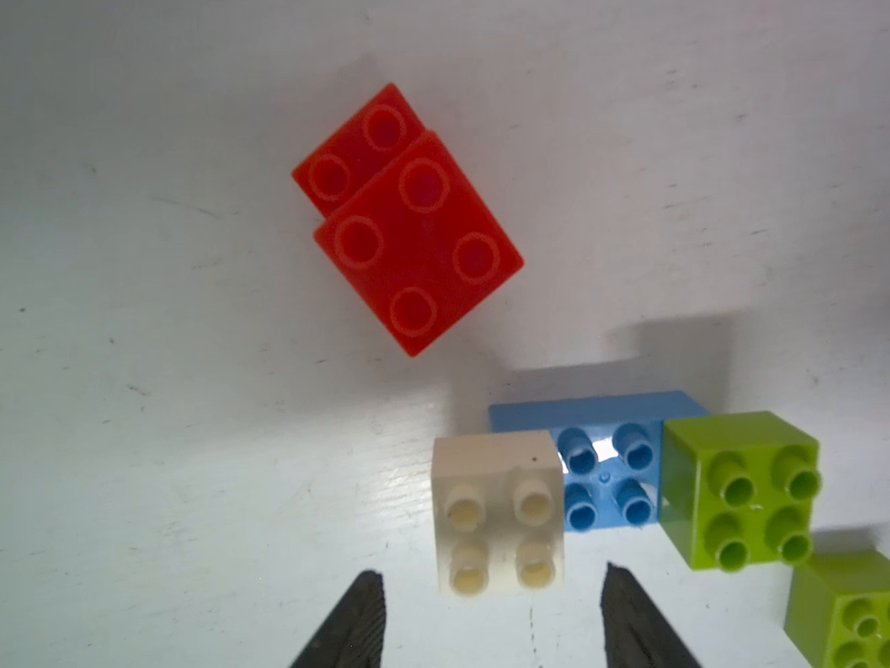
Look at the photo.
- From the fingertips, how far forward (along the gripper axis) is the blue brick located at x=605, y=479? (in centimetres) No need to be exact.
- 4 centimetres
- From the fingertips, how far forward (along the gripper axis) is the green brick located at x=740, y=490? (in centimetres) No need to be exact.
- 2 centimetres
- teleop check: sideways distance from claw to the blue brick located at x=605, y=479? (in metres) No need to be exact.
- right by 0.03 metres
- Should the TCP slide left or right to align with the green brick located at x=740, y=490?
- right
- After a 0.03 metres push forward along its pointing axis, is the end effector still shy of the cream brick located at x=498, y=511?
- nope
